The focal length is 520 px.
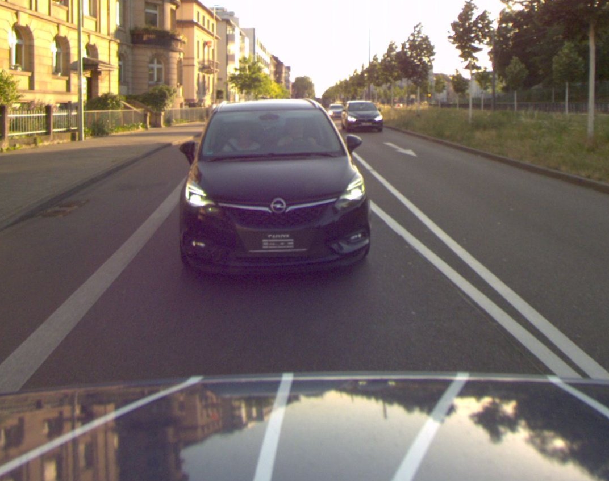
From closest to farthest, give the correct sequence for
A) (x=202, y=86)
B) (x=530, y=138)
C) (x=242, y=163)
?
(x=242, y=163) < (x=530, y=138) < (x=202, y=86)

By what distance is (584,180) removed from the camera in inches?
359

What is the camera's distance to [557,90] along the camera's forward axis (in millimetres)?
73572

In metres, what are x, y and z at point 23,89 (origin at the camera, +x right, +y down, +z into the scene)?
(-12.28, -6.49, 21.28)

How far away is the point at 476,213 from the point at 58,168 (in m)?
9.86

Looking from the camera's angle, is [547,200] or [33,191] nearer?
[547,200]

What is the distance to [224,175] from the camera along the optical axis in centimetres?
495

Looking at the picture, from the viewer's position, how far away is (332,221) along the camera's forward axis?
14.6 feet

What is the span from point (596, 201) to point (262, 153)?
5.20 m

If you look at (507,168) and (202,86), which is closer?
(507,168)

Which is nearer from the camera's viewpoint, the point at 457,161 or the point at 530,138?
the point at 457,161

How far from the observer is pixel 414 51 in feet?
99.7

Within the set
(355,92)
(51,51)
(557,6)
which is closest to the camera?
(557,6)

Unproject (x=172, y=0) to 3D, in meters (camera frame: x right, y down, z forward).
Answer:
(-9.85, -17.69, 35.29)

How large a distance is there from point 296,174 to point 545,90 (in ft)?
277

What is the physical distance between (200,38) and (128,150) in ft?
136

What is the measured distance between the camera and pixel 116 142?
1941cm

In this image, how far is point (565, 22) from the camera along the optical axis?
1213cm

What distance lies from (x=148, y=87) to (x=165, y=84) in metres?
1.40

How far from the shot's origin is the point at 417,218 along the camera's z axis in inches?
291

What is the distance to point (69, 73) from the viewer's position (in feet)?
82.3

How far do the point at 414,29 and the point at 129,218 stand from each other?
2762cm

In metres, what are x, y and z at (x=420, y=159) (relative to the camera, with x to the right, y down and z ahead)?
(3.12, -2.22, 13.96)
